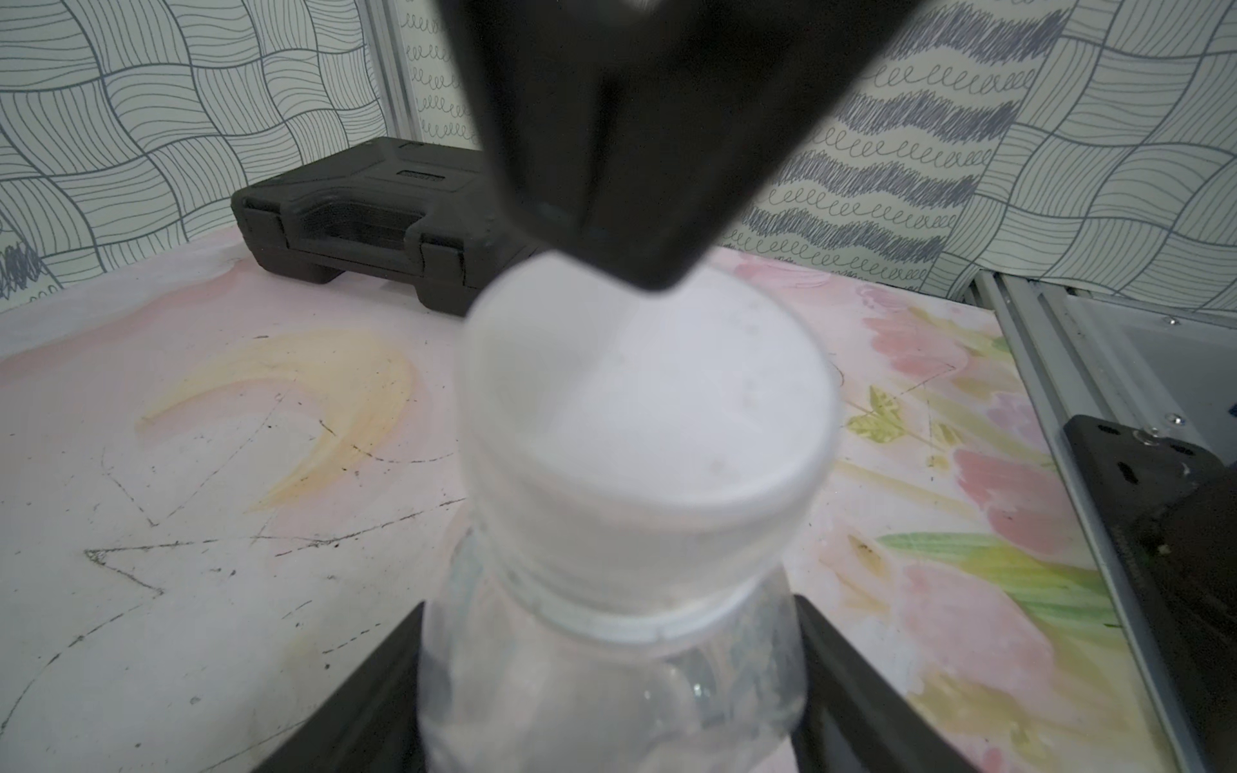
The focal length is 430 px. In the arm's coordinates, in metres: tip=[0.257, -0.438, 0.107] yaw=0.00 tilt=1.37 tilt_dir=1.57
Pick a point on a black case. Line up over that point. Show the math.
Black case: pixel (388, 210)
Going straight down, the gripper lands at: (611, 752)
Gap right in the picture: about -0.176 m
Gap up in the picture: about 0.306 m
Picture right, in the arm's axes = (cos(yaw), sin(yaw)) = (cos(0.00), sin(0.00)) = (1.000, 0.000)
Picture up, in the arm's axes = (-sin(yaw), cos(yaw)) = (0.000, 1.000)
Move = gap right * picture right + gap up * picture up = -0.176 * (1.000, 0.000) + 0.306 * (0.000, 1.000) = (-0.176, 0.306) m
Target = tip + move = (0.257, -0.438) + (-0.176, 0.306) = (0.081, -0.132) m
Distance to move = sqrt((-0.176)^2 + 0.306^2) = 0.353 m
Lined up to begin with (within 0.02 m)? 0.353 >= 0.02, so no
